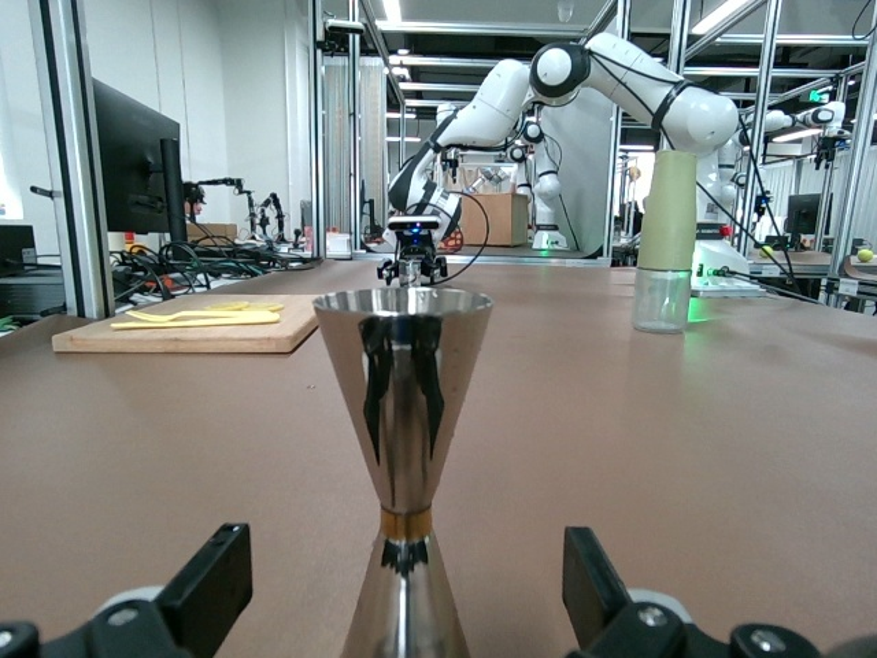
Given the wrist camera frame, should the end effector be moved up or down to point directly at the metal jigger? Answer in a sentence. Going by the hand-eye camera, the hand must shift toward the metal jigger up.
